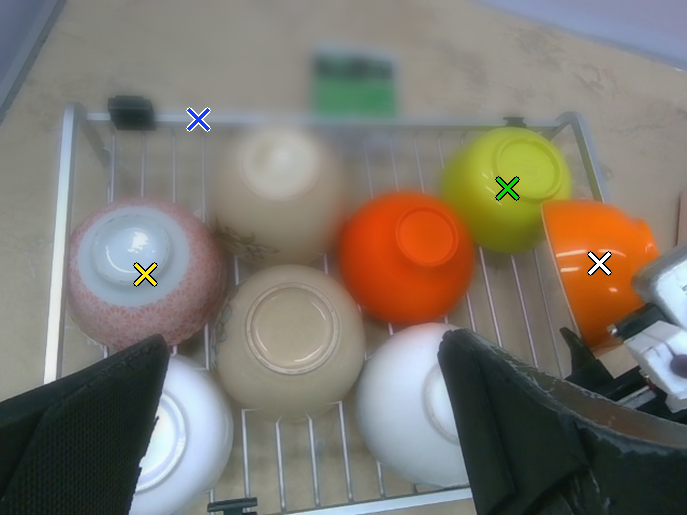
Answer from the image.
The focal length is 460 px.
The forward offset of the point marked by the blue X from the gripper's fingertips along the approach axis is 25 cm.
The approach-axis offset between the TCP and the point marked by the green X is 20 cm.
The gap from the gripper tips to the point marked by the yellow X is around 18 cm.
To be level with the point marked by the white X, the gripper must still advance 10 cm.
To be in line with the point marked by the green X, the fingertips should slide 14 cm right.
